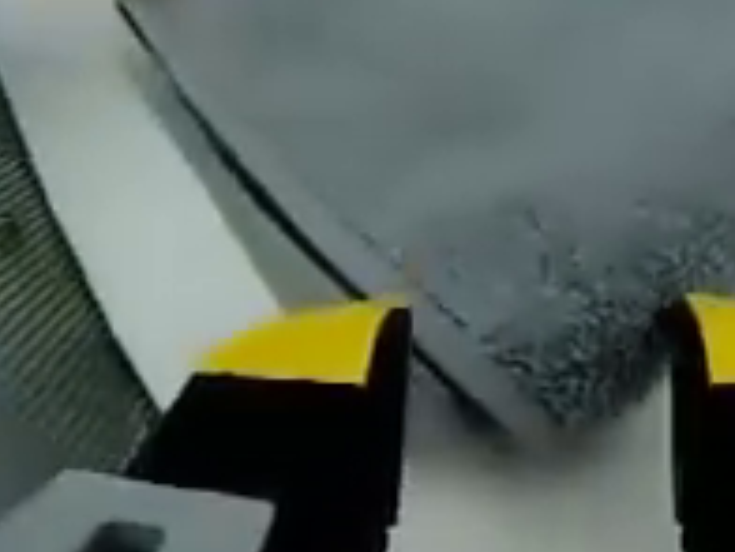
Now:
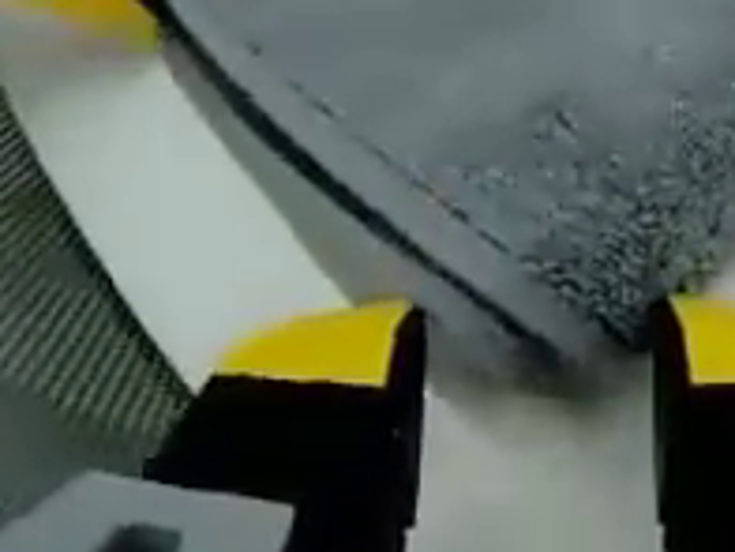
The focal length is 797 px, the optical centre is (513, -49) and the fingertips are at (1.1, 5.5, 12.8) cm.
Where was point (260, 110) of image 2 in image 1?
[256, 181]
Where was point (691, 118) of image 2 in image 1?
[651, 227]
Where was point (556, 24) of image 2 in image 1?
[537, 133]
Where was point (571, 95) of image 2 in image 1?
[544, 198]
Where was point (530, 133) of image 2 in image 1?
[502, 227]
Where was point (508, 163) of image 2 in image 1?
[477, 251]
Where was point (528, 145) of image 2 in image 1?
[498, 237]
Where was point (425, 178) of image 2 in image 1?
[402, 260]
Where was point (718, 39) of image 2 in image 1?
[690, 155]
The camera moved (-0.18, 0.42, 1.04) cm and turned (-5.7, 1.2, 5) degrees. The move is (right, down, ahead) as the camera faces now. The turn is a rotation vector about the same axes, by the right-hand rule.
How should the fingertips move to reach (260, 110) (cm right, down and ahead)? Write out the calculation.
Same point in image 1: (256, 181)
Lens distortion: significant, but it mostly cancels in the depth
Corrected for the turn = (256, 181) rotated by (5.7, -1.2, -5) degrees = (261, 120)
Shift in y = 120 − 110 = 10 px
Pixels from centre = 120 − (-49) = 169 px
Depth = (focal length × move down − pixels from centre × move ahead) / shift = (797 × 0.42 − 169 × 1.04) / 10 = (334.74 − 175.76) / 10 = 158.98 / 10 = 15.9 cm
Right of the camera ≈ -5.3 cm
Down from the camera ≈ 3.3 cm
From the fingertips = (right, down, depth) − fingertips = (-5.3, 3.3, 15.9) − (1.1, 5.5, 12.8) = (-6.4, -2.2, 3.1) cm
If I closed now, would that point be between the fingertips? no
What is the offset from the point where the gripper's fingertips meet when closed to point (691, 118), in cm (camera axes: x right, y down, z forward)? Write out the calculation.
Same point in image 1: (651, 227)
Lens distortion: too large to triangulate
Depth ≈ 13.6 cm
Right of the camera = (x − centre x) × depth / focal length = (691 − 513) × 13.6 / 797 = 3.0 cm
Down from the camera = (y − centre y) × depth / focal length = (118 − (-49)) × 13.6 / 797 = 2.8 cm
From the fingertips = (right, down, depth) − fingertips = (3.0, 2.8, 13.6) − (1.1, 5.5, 12.8) = (1.9, -2.7, 0.8) cm
If I closed now, would that point be between the fingertips? no
